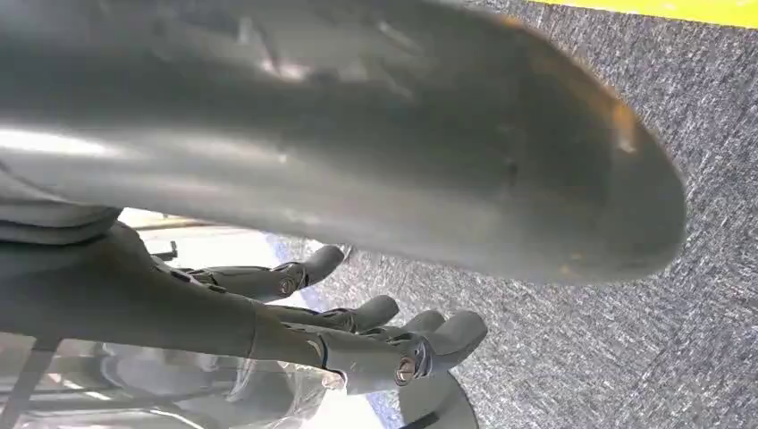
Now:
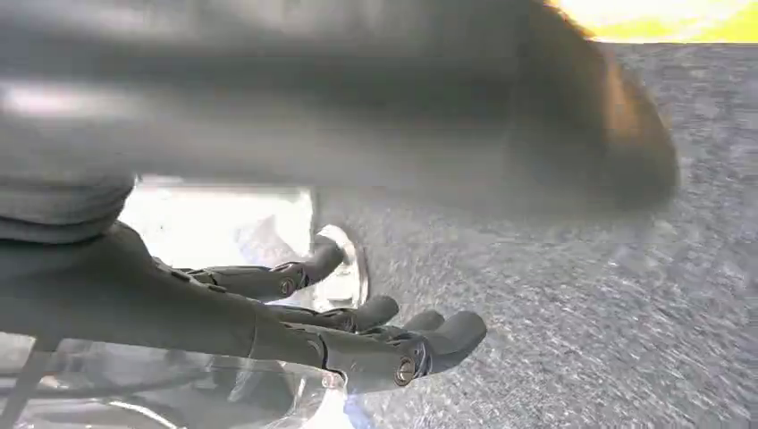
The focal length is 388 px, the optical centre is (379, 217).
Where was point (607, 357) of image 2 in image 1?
[556, 301]
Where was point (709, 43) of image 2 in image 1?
[680, 20]
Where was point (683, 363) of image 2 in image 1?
[616, 308]
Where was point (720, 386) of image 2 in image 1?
[641, 327]
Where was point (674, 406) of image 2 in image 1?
[603, 342]
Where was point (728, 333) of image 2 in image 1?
[654, 285]
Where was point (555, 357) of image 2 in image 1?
[514, 299]
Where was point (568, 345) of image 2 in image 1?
[525, 289]
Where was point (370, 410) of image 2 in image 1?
hidden
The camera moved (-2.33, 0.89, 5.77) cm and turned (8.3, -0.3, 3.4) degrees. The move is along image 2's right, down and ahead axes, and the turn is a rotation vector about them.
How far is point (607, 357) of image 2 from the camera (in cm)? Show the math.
In image 1: (556, 301)
Lens distortion: small
With the camera's turn undone = (556, 301) rotated by (-8.3, 0.3, -3.4) degrees = (572, 351)
Shift in x = 572 - 607 = -35 px
Pixels from centre = 572 - 379 = 193 px
Depth = (focal length * move right - pixels from centre * move ahead) / shift = (388 * (-2.33) - 193 * 5.77) / (-35) = (-904.04 - 1113.61) / (-35) = -2017.65 / (-35) = 57.6 cm
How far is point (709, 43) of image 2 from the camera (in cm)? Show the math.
In image 1: (680, 20)
Lens distortion: small
With the camera's turn undone = (680, 20) rotated by (-8.3, 0.3, -3.4) degrees = (654, 70)
Shift in x = 654 - 709 = -55 px
Pixels from centre = 654 - 379 = 275 px
Depth = (focal length * move right - pixels from centre * move ahead) / shift = (388 * (-2.33) - 275 * 5.77) / (-55) = (-904.04 - 1586.75) / (-55) = -2490.79 / (-55) = 45.3 cm
